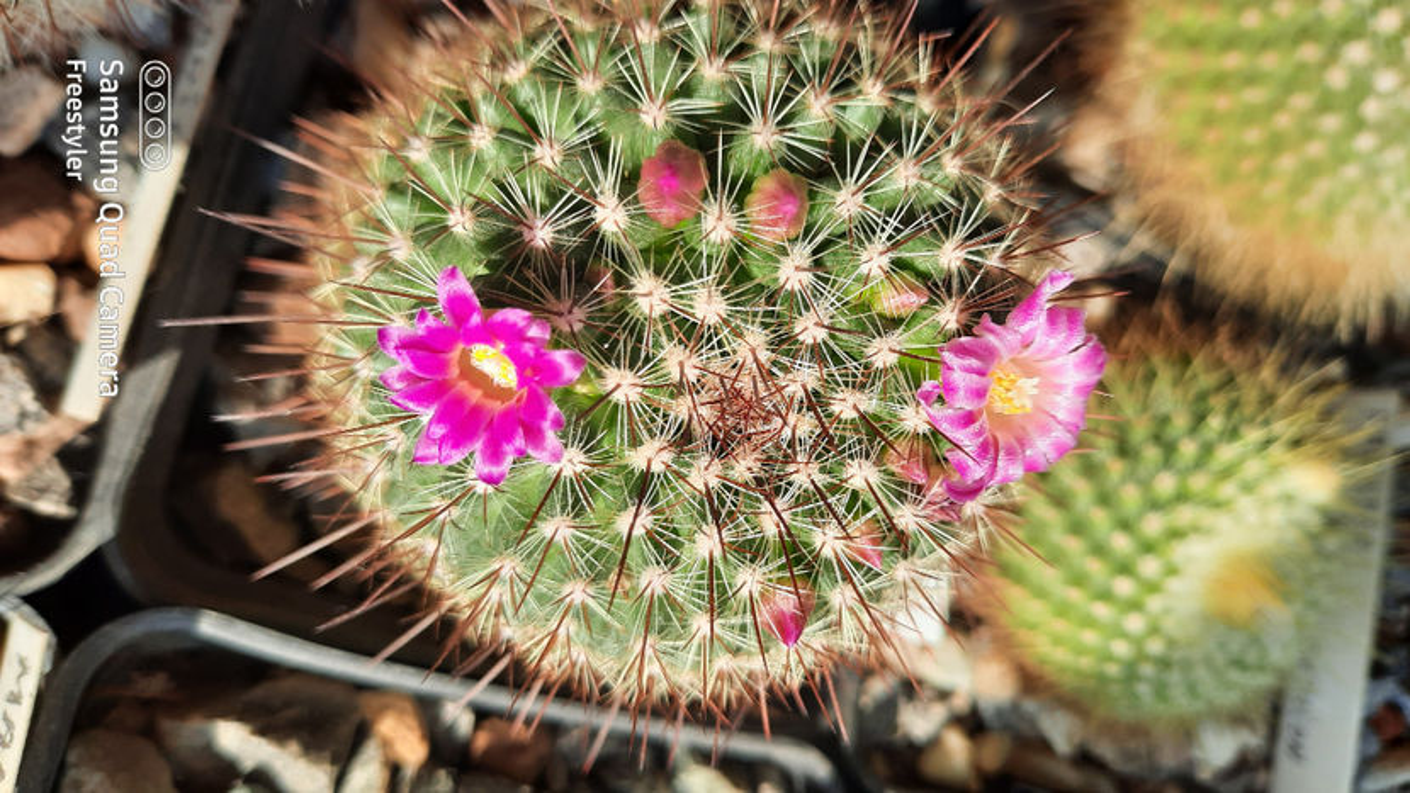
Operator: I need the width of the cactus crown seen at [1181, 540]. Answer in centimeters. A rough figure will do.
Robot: about 4 centimeters
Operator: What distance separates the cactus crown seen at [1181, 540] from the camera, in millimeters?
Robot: about 105 millimeters
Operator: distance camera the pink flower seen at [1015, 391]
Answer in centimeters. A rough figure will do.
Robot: about 8 centimeters
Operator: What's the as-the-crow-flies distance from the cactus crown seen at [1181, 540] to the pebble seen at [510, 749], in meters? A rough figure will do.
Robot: about 0.07 meters
